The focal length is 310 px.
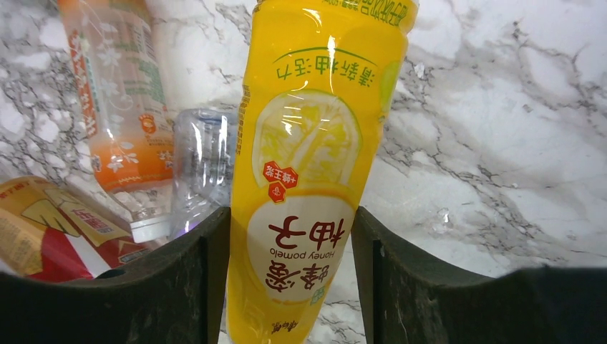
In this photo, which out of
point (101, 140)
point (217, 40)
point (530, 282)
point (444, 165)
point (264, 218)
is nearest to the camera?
point (530, 282)

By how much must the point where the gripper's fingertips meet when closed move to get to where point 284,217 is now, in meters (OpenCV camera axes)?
(-0.001, -0.002, -0.032)

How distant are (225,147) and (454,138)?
0.619 feet

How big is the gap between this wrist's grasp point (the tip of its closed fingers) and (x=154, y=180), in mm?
143

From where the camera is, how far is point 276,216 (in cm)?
11.7

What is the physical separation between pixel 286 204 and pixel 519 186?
0.223 metres

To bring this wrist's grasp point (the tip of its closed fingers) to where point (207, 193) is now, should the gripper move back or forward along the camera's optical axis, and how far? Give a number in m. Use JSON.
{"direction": "forward", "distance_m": 0.099}

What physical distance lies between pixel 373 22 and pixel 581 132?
243mm

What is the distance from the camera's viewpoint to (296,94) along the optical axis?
0.342 ft

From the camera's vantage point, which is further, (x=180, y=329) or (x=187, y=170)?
(x=187, y=170)

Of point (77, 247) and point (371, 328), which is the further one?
point (77, 247)

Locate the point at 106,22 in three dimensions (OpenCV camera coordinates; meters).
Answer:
(-0.153, -0.116, 0.235)

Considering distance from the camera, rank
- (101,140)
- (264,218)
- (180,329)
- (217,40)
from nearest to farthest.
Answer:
(180,329) < (264,218) < (101,140) < (217,40)

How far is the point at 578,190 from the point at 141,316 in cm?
30.7

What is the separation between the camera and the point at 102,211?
296 mm

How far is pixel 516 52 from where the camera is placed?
25.0 centimetres

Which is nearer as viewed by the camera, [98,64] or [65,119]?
[98,64]

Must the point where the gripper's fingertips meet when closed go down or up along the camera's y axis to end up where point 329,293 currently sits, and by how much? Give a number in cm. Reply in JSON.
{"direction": "down", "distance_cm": 8.5}

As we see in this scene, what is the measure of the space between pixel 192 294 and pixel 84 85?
22.4cm

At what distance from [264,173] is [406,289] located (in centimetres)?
6.6

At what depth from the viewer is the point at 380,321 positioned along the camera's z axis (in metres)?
0.089

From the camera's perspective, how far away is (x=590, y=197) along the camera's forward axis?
9.50 inches

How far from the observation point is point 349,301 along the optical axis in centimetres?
26.4

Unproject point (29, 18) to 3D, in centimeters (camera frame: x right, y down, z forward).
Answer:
(-27.9, -15.7, 31.1)

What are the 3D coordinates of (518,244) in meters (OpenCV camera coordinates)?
(0.172, 0.057, 0.248)

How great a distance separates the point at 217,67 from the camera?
284 millimetres

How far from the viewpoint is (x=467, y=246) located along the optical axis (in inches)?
9.95
